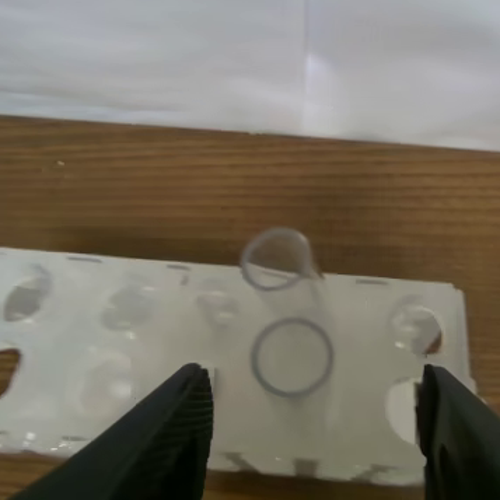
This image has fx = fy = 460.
How much does the wrist need to advance for the fingertips to be even with the white perforated plastic rack at pixel (51, 362)? Reply in plain English. Answer: Approximately 2.6 centimetres.
How far is the white perforated plastic rack at pixel (51, 362) laterally from where the fingertips are? Reply in plain English. Answer: Maybe 7.6 centimetres to the left.
